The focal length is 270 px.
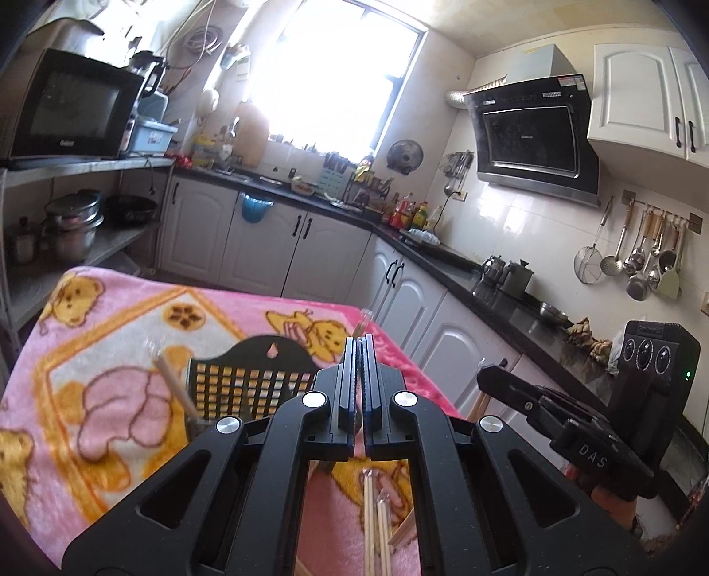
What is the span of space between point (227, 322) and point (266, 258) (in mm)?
1087

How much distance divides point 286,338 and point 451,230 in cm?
177.1

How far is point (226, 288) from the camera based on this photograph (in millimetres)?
1552

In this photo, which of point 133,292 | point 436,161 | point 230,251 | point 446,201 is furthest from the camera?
point 436,161

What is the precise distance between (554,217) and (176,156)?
1.983 metres

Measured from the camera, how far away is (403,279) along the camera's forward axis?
1220 millimetres

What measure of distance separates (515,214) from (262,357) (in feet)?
4.972

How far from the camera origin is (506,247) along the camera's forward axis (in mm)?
1333

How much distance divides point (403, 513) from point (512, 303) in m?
0.883

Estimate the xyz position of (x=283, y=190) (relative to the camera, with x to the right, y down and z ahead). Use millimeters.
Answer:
(-432, -567, 1580)

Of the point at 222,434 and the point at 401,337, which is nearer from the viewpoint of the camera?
the point at 222,434

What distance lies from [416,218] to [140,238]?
184.1cm

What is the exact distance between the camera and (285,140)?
5.932 ft

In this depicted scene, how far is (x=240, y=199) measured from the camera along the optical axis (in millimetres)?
1357

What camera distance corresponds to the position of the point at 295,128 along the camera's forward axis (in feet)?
6.018

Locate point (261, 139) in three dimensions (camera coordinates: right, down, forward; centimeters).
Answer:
(-67.1, -104.3, 172.0)

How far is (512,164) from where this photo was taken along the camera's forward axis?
1237mm

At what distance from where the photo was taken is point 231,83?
1.462 meters

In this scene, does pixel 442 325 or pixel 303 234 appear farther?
pixel 303 234

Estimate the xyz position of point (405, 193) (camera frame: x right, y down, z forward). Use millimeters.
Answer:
(418, -723, 2114)

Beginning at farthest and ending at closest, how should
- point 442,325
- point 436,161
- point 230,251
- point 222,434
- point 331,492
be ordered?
point 436,161, point 230,251, point 442,325, point 331,492, point 222,434

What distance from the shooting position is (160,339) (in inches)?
14.57

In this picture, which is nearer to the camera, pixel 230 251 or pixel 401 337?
pixel 401 337
